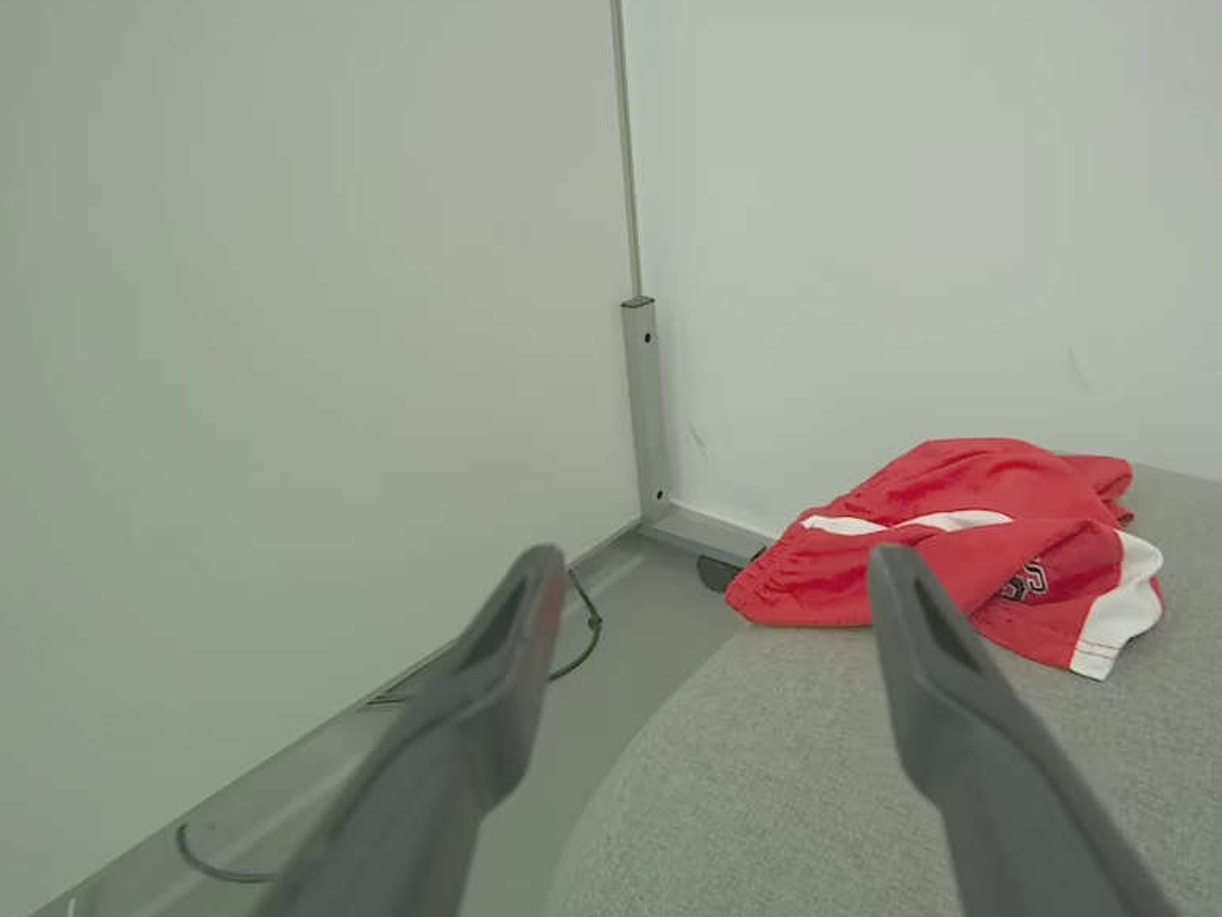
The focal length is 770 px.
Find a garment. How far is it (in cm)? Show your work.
Pixel: (961, 552)
Edge pixels: (799, 518), (1156, 576)
Size in pixels = √((1156 − 799)² + (576 − 518)²) = 362 px
True size ≈ 19.1 cm
Depth = focal length × true size ÷ size in pixels = 770 × 19.1 ÷ 362 = 40.6 cm
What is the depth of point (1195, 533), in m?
0.44
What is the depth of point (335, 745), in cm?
75.7
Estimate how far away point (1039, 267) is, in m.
0.68
